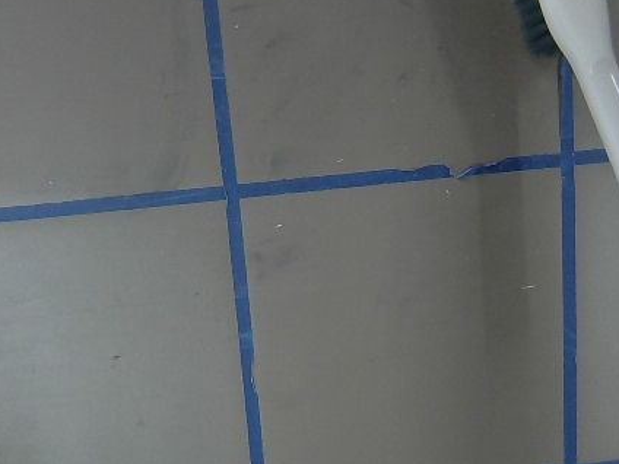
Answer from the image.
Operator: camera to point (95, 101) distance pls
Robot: Maybe 44.9 cm.
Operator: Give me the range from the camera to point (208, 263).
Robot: Looks like 47.2 cm.
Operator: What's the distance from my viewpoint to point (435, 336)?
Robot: Close to 49.6 cm.
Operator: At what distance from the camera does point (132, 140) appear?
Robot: Estimated at 45.5 cm.
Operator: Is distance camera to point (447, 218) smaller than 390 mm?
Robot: No.
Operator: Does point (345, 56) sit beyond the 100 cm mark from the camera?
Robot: No.
